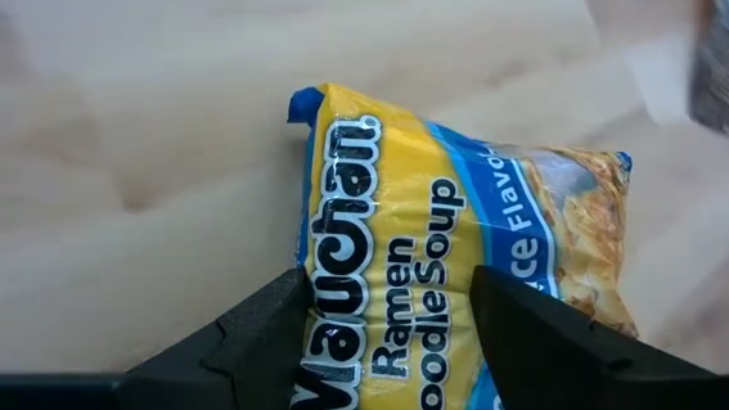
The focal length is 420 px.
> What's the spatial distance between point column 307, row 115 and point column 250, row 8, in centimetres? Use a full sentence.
The segment joining point column 307, row 115 and point column 250, row 8 has a length of 4.3 centimetres.
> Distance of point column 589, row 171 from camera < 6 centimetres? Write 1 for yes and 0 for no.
0
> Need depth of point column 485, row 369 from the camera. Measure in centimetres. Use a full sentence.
Along the camera's viewing axis, point column 485, row 369 is 10.2 centimetres out.
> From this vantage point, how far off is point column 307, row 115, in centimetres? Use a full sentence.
Relative to the camera, point column 307, row 115 sits at a depth of 11.0 centimetres.
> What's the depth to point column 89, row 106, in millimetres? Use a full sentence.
In this image, the depth of point column 89, row 106 is roughly 105 millimetres.
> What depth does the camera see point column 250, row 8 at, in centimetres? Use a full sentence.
Relative to the camera, point column 250, row 8 sits at a depth of 12.5 centimetres.
